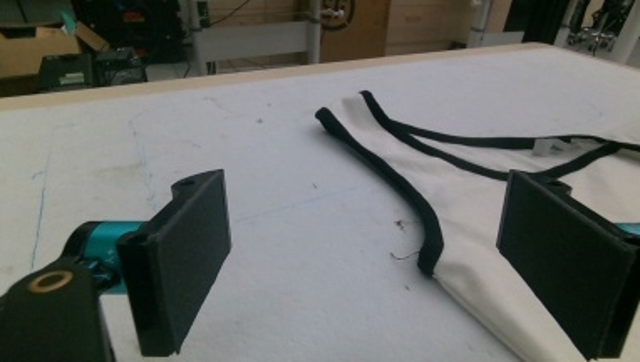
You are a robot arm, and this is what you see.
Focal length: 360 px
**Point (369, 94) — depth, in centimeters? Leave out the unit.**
29.4

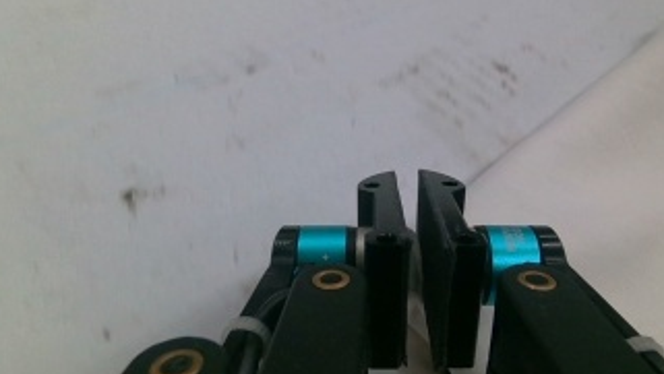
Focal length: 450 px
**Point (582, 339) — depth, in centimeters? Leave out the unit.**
5.6

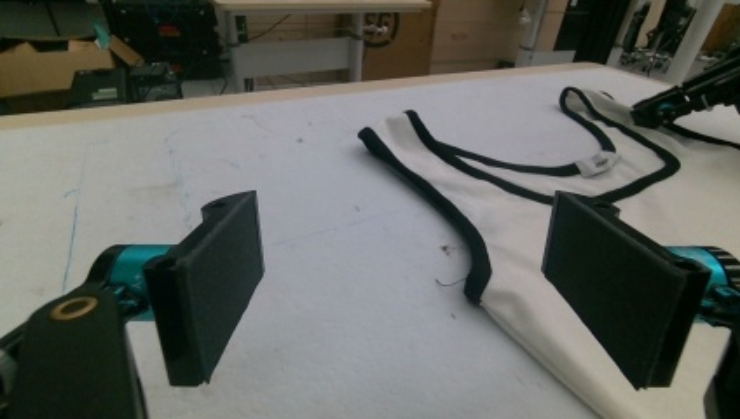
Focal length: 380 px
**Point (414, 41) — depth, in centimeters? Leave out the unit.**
211.7

